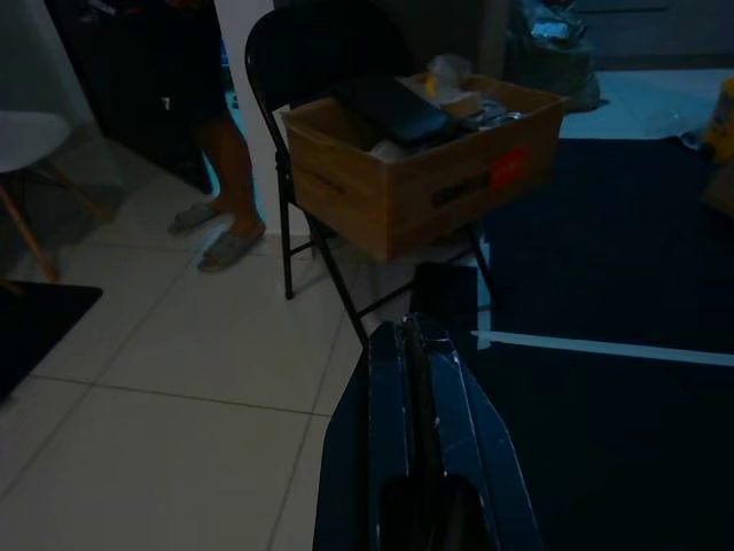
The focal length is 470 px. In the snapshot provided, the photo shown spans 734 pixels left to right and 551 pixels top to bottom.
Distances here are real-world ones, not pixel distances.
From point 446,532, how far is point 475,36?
121.8 centimetres

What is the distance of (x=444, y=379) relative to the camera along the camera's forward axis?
3.05 inches

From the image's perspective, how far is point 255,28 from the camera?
0.934m

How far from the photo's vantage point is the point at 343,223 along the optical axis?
83.0 cm

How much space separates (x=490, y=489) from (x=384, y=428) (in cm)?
1.7

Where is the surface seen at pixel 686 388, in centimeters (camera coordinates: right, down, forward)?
(67.4, 24.7, 100.3)

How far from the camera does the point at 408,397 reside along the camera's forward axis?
77mm

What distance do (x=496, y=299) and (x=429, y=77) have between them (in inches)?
23.01

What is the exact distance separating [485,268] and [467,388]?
45.83 inches

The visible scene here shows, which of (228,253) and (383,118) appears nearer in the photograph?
(383,118)

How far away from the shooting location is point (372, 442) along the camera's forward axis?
6.9 centimetres

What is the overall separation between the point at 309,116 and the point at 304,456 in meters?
0.663

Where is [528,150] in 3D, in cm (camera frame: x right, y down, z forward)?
(29.0, -22.4, 86.7)

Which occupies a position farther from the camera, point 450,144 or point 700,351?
point 700,351

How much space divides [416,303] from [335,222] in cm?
48.6

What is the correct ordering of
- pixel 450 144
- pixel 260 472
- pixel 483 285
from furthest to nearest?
pixel 483 285
pixel 260 472
pixel 450 144

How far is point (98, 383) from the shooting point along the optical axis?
3.655 feet

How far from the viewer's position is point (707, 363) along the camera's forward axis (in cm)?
105.6

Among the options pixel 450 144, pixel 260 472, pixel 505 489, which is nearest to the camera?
pixel 505 489

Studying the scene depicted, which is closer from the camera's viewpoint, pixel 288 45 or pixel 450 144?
pixel 450 144

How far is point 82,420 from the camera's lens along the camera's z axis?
1038 mm

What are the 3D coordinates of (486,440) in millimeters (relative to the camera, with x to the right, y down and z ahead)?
(17, 25, 70)

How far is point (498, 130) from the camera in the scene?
2.577 feet
